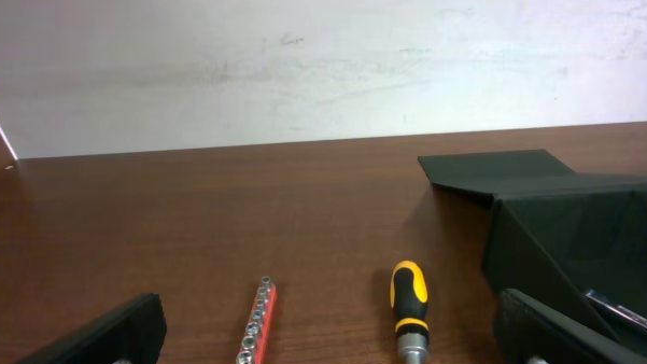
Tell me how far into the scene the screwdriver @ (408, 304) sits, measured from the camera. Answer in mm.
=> Approximately 272 mm
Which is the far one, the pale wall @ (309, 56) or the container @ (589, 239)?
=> The pale wall
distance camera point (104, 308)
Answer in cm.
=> Approximately 31.7 cm
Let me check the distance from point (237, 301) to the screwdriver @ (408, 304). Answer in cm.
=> Approximately 15.3 cm
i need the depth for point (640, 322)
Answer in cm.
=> Approximately 25.4 cm
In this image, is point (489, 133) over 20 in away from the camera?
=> Yes
